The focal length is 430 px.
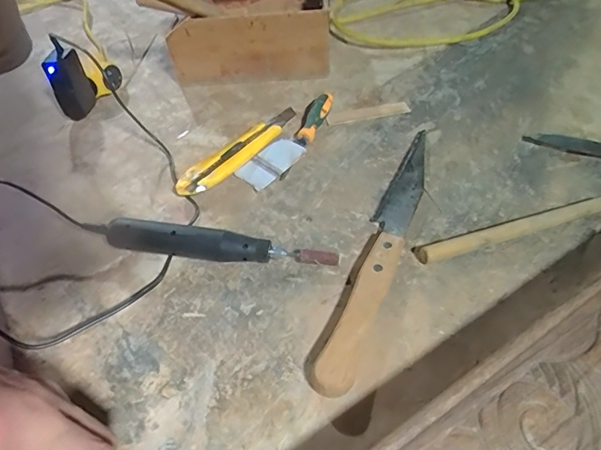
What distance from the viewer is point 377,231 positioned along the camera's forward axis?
15.53 inches

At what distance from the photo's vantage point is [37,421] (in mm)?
218

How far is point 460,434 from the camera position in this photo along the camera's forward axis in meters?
0.240

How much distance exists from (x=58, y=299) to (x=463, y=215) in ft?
1.191

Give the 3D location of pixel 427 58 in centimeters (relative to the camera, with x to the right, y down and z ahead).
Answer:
(17.9, -23.5, 60.6)

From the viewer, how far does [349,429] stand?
0.922ft

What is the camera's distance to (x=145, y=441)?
0.930 feet

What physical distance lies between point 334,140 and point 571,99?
29.3 cm

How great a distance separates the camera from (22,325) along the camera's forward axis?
13.61 inches

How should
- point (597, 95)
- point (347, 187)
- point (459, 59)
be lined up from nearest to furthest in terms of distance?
point (347, 187)
point (597, 95)
point (459, 59)

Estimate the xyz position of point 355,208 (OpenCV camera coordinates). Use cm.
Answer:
(5.3, -1.6, 41.3)

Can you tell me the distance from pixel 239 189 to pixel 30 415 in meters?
0.269

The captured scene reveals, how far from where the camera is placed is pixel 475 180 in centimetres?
42.4

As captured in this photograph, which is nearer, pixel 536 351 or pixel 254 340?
pixel 536 351

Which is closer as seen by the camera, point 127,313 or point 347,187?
point 127,313

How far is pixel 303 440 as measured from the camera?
0.279 meters

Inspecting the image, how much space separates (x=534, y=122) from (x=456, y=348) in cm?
31.8

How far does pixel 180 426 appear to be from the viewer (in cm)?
28.8

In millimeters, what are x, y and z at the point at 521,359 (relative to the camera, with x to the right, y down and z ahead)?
(134, 82, 261)

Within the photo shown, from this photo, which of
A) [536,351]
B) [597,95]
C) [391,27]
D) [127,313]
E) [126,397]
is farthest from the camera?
[391,27]

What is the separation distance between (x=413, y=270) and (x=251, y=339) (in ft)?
0.477

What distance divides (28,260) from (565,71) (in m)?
0.630

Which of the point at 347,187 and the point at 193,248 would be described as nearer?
the point at 193,248
